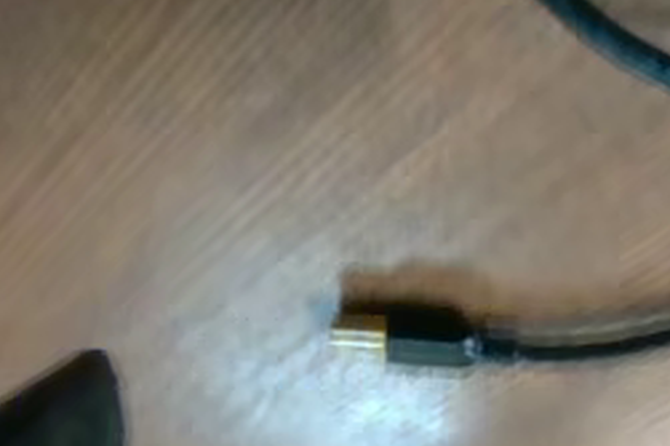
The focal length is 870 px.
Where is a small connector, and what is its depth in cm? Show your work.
Pixel: (423, 332)
Edges: (332, 328), (478, 339)
Span in the image = sqrt((478 - 332)^2 + (339 - 328)^2) = 146 px
Physical span ≈ 3.3 cm
Depth = focal length * physical span / span in the image = 870 * 3.3 / 146 = 19.7 cm
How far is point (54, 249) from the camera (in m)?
0.187
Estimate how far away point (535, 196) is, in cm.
17.0
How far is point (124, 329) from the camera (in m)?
0.200
